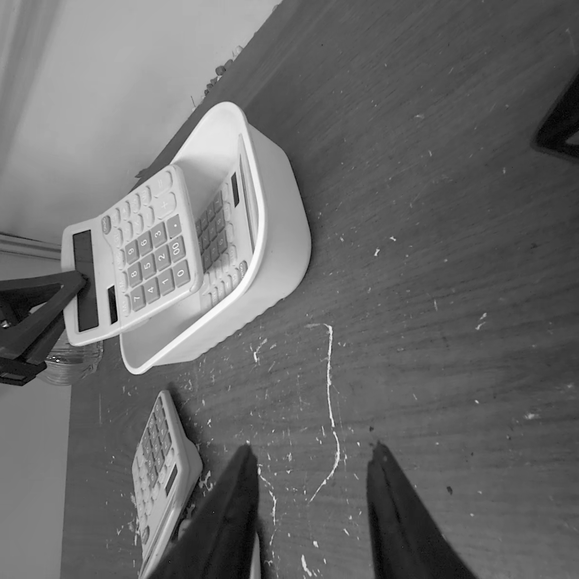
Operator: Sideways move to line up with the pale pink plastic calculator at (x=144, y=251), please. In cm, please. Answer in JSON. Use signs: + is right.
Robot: {"right_cm": -14.1}
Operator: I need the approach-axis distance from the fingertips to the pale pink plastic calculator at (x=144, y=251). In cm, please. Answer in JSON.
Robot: {"value_cm": 19.2}
